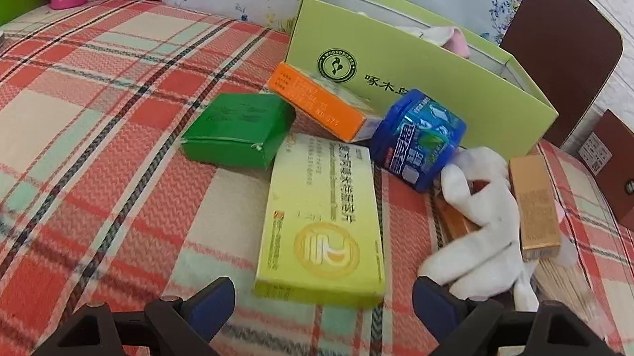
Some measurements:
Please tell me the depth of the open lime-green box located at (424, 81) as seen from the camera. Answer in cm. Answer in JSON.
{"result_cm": 29.0}
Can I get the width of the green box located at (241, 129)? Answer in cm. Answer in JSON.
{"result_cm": 6.7}
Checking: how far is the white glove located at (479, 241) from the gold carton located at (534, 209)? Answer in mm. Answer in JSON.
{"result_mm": 59}
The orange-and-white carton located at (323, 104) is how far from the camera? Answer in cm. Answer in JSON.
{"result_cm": 19.7}
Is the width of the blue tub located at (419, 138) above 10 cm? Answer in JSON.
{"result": false}
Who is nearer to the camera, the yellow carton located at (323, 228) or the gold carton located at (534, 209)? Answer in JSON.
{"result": "yellow carton"}
